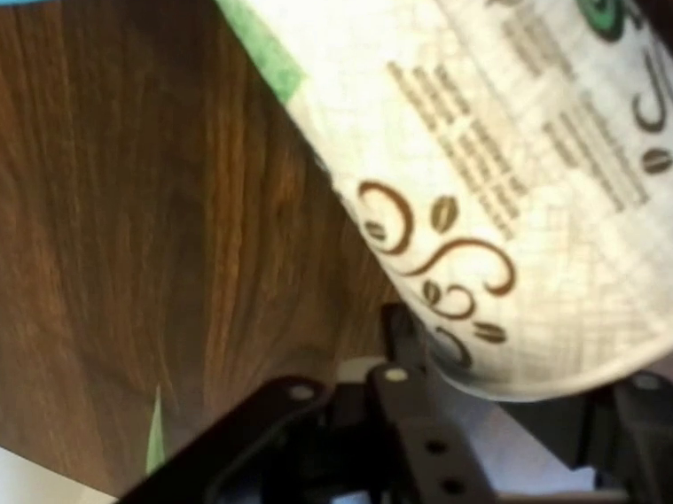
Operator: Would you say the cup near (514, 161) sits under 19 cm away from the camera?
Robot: Yep.
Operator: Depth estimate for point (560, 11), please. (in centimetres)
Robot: 12 cm.
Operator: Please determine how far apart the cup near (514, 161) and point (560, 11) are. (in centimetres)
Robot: 3 cm.
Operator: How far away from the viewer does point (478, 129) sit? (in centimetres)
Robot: 12 cm.
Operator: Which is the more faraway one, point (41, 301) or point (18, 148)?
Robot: Point (41, 301).
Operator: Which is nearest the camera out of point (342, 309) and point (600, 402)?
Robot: Point (600, 402).
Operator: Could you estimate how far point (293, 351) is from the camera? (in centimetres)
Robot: 31 cm.
